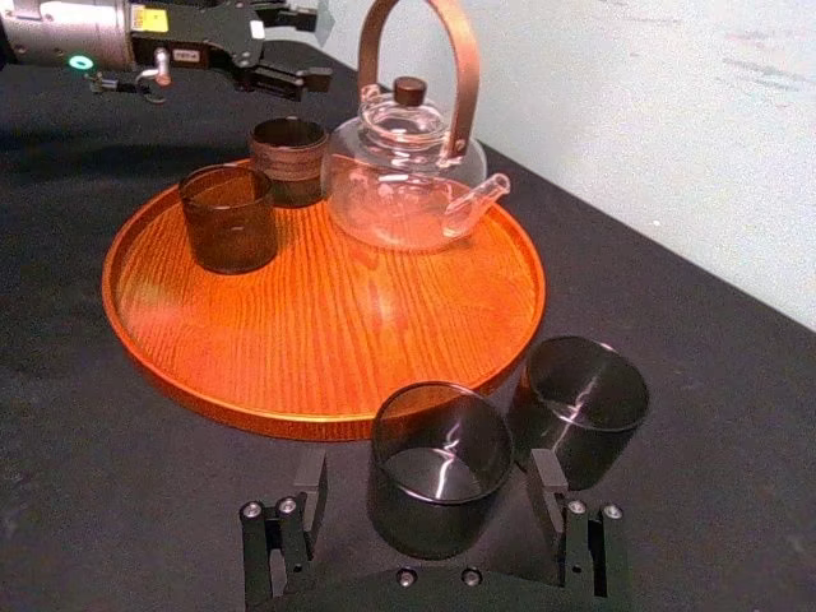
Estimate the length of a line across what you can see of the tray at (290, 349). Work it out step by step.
Actual size ≈ 28.7 cm
Opposite edges: (104, 305), (536, 330)
Size in pixels = √((536 - 104)² + (330 - 305)²) = 433 px
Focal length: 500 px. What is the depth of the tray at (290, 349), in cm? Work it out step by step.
Depth = focal length · actual size / size in pixels = 500 · 28.7 / 433 = 33.1 cm
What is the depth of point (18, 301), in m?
0.344
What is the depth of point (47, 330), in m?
0.327
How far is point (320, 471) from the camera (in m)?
0.166
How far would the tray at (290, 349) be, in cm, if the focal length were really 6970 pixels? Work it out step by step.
Depth = focal length · actual size / size in pixels = 6970 · 28.7 / 433 = 462.0 cm
